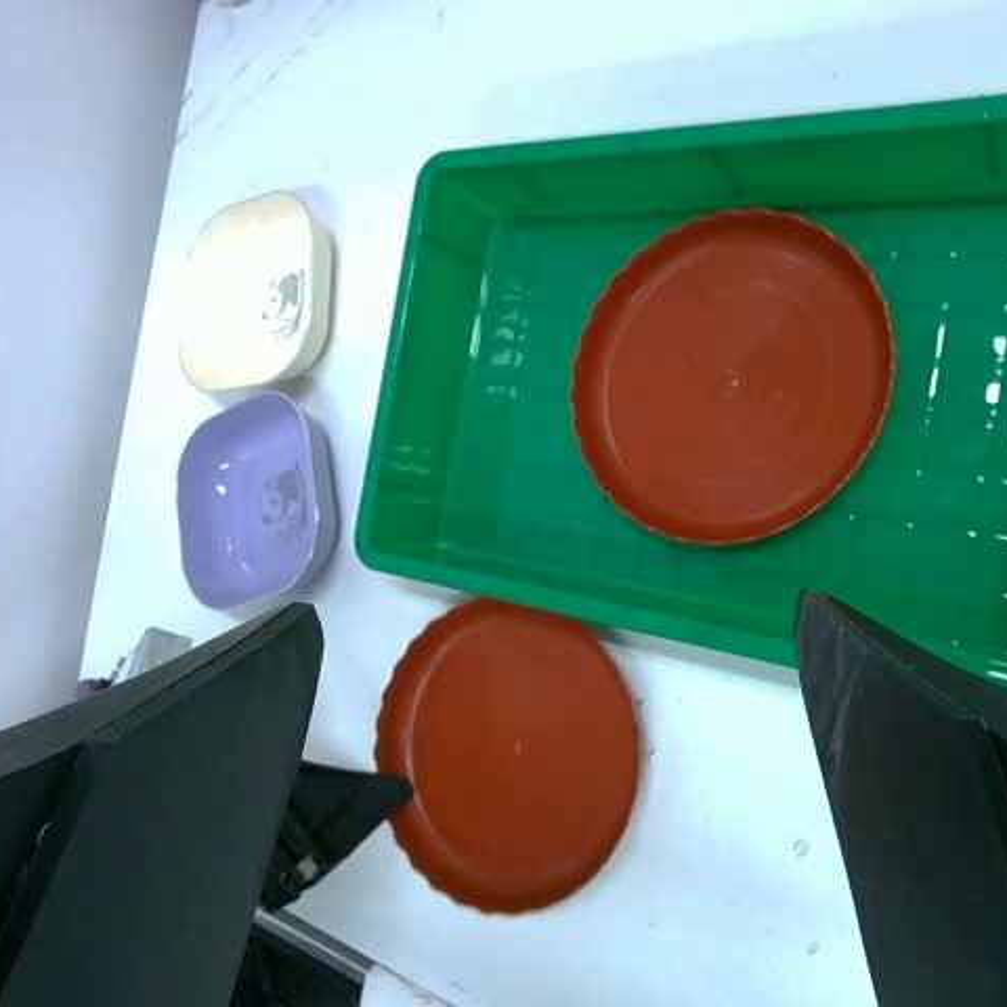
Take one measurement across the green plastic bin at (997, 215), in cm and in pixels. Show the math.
Physical span: about 24.3 cm
Edges: (714, 646), (798, 118)
Apparent span = sqrt((798 - 714)^2 + (646 - 118)^2) = 535 px
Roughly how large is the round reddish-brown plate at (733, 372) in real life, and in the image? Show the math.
Physical span: about 17.3 cm
Edges: (733, 212), (733, 542)
Apparent span = 542 - 212 = 330 px
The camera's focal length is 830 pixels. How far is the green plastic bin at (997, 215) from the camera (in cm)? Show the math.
Depth = focal length * physical span / apparent span = 830 * 24.3 / 535 = 37.7 cm
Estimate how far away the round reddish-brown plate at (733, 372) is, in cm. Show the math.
Depth = focal length * physical span / apparent span = 830 * 17.3 / 330 = 43.5 cm
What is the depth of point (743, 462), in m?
0.42
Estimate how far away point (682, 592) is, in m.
0.44
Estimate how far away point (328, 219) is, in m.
0.61
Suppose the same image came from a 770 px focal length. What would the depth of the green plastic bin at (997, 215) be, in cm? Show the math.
Depth = focal length * physical span / apparent span = 770 * 24.3 / 535 = 35.0 cm
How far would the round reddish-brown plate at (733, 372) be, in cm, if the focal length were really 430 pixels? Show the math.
Depth = focal length * physical span / apparent span = 430 * 17.3 / 330 = 22.5 cm
